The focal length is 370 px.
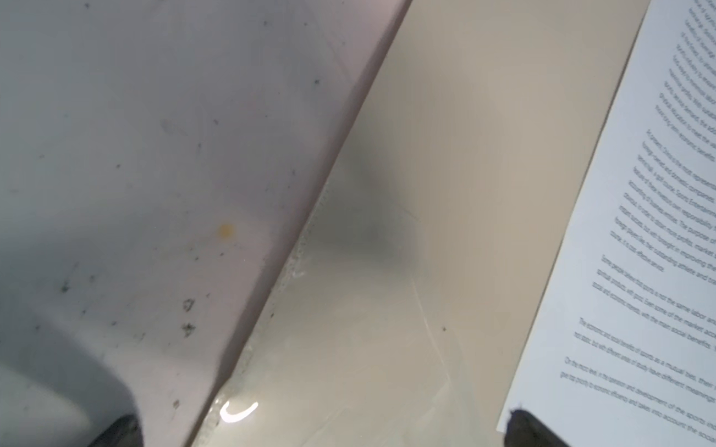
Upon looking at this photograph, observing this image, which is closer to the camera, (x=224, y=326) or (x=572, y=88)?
(x=224, y=326)

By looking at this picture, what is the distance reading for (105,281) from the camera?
8.5 cm

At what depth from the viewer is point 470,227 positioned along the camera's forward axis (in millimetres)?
151

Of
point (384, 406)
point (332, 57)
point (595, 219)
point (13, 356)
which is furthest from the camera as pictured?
point (595, 219)

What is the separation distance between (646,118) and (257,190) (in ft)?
0.694

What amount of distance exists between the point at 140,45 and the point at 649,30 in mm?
235

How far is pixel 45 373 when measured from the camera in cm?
8.1

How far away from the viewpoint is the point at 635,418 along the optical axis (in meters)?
0.230

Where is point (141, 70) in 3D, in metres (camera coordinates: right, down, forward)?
(-0.053, -0.035, 0.083)

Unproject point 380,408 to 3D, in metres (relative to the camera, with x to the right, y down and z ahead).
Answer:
(0.007, 0.063, 0.139)

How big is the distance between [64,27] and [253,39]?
43 millimetres

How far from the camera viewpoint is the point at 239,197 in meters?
0.100

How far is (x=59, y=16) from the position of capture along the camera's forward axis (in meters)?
0.074

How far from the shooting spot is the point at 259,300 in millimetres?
107

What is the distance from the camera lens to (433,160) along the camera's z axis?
137 millimetres

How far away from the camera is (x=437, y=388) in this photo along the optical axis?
15.3 centimetres

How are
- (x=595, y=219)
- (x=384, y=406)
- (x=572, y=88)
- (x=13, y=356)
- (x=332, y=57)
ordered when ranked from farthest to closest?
(x=595, y=219)
(x=572, y=88)
(x=384, y=406)
(x=332, y=57)
(x=13, y=356)

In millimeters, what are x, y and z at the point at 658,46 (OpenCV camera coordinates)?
(154, -86, 206)

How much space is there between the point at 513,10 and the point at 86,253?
164mm

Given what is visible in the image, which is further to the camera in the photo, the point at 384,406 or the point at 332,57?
the point at 384,406

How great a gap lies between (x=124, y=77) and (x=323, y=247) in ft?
0.226

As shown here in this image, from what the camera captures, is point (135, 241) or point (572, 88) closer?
point (135, 241)

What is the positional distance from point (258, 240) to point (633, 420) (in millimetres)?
244
